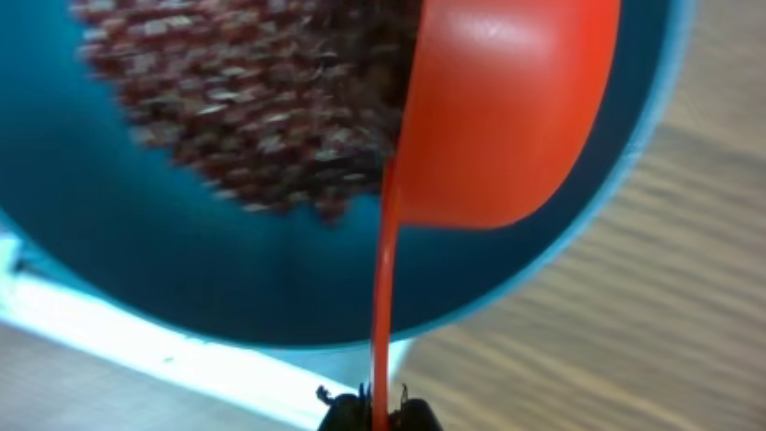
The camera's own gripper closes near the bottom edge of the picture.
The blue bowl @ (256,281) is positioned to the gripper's left.
